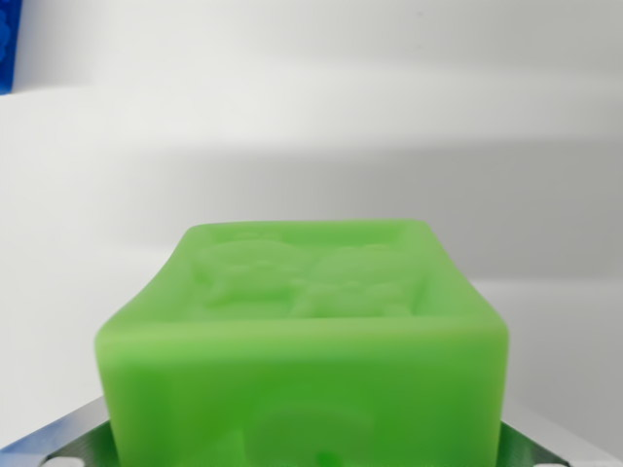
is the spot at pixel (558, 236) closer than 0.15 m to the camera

no

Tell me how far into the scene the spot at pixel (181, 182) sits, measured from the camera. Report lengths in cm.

It's roughly 19.6 cm from the lens.

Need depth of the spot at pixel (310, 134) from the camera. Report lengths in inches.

7.5 in from the camera.

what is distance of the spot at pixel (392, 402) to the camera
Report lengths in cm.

It's roughly 7.8 cm from the lens.

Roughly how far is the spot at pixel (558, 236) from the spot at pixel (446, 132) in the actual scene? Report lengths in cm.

Around 6.3 cm, point to point.

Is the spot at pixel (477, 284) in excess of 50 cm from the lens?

no

